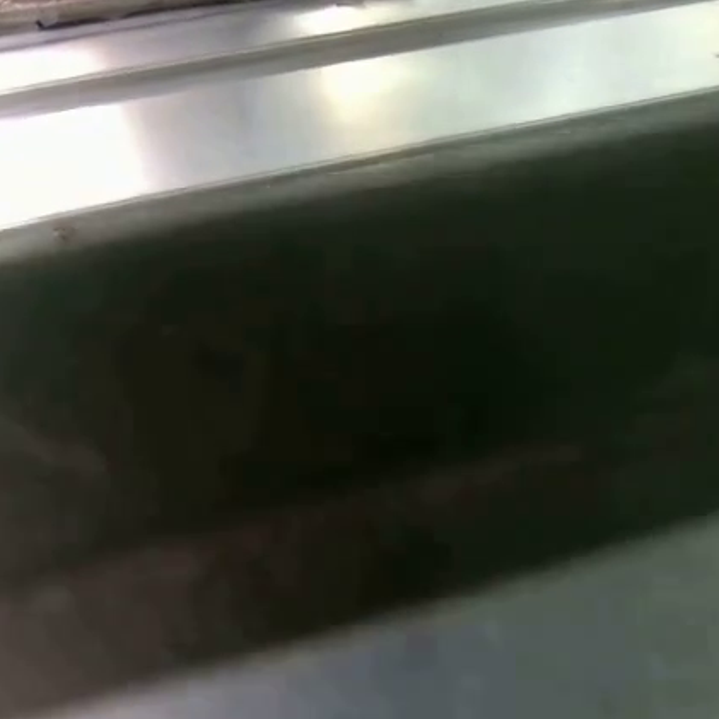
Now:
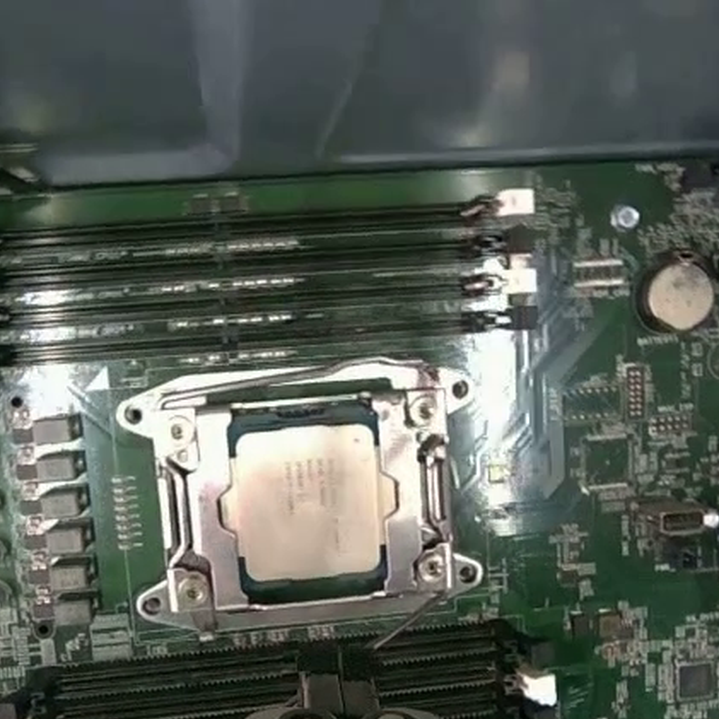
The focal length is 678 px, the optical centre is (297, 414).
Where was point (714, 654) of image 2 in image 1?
out of view
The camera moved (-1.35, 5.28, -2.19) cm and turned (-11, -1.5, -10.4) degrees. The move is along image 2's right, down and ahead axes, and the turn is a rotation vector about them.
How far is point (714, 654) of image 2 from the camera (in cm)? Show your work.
Match in image 1: out of view, so can't triangulate
Estimated depth ≈ 21.8 cm
